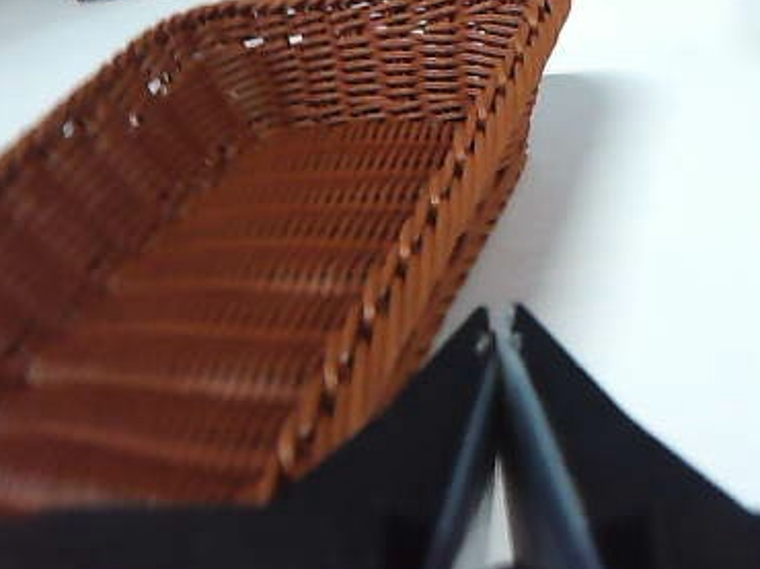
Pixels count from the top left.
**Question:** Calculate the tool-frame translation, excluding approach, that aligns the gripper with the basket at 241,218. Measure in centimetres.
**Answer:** left 10.9, down 9.5

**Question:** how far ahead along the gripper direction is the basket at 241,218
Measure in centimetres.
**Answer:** 24.7

